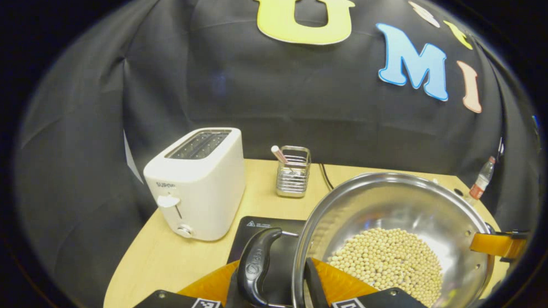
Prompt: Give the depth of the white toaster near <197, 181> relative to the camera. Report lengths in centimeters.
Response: 21.1 cm, roughly.

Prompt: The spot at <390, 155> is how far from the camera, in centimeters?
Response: 59.9 cm.

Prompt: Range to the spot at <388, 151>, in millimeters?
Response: 593 mm, roughly.

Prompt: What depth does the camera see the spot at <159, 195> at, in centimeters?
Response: Roughly 21.3 cm.

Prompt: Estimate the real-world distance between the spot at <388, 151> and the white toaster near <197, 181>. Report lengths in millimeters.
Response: It comes to 669 mm.

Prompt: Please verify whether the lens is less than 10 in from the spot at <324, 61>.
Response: No

